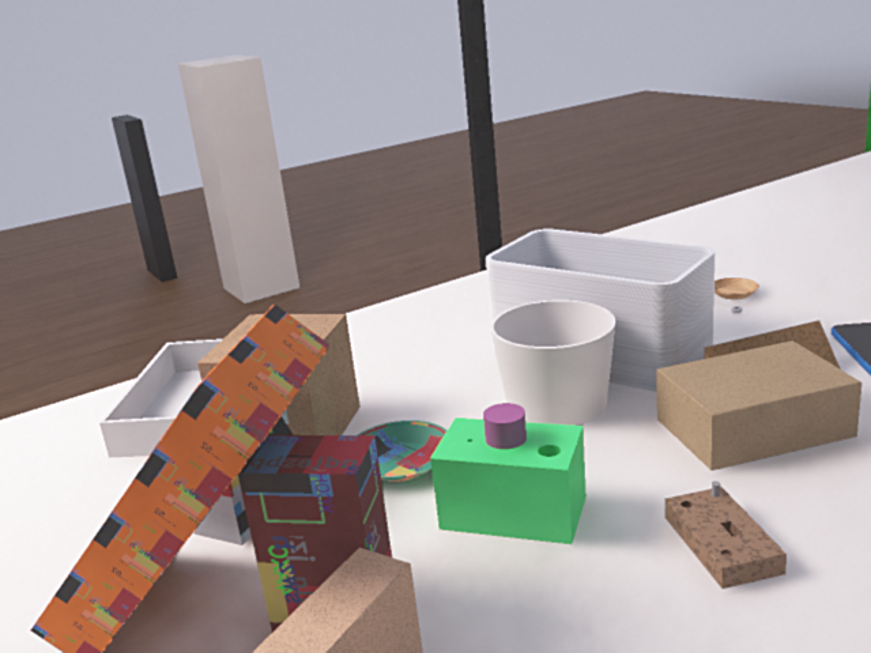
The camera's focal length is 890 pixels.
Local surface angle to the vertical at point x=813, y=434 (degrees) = 0
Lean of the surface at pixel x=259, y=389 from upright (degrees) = 48
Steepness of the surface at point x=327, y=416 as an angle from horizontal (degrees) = 90
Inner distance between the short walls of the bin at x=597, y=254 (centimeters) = 19.0
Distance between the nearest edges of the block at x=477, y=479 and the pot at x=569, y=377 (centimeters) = 8.9
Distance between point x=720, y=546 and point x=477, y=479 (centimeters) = 16.3
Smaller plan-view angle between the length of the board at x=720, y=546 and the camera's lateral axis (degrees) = 78
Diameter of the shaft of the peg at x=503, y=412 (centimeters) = 3.0
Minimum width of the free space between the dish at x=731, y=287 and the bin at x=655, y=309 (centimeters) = 11.5
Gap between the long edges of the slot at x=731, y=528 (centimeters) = 0.8
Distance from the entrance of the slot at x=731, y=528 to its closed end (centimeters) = 0.8
